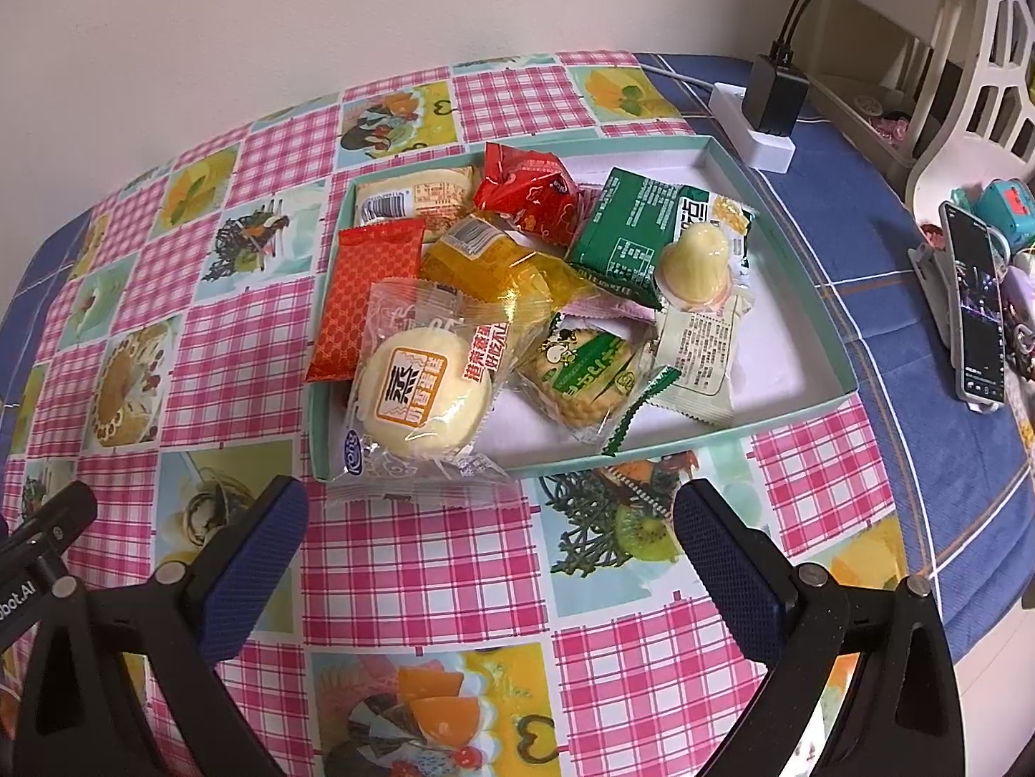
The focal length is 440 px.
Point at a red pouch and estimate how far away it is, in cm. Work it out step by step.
Position in the image: (530, 190)
Opposite edges: (479, 182), (580, 206)
Size in pixels = √((580 − 479)² + (206 − 182)²) = 104 px
Physical size ≈ 6.5 cm
Depth = focal length × physical size ÷ size in pixels = 440 × 6.5 ÷ 104 = 27.5 cm
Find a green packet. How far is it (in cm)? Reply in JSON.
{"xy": [638, 230], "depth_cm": 20.7}
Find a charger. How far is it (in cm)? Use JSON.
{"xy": [770, 119], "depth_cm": 28.5}
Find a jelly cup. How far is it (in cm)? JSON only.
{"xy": [695, 266], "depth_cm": 20.5}
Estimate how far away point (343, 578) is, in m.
0.196
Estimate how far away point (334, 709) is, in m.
0.155
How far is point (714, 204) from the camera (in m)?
0.254
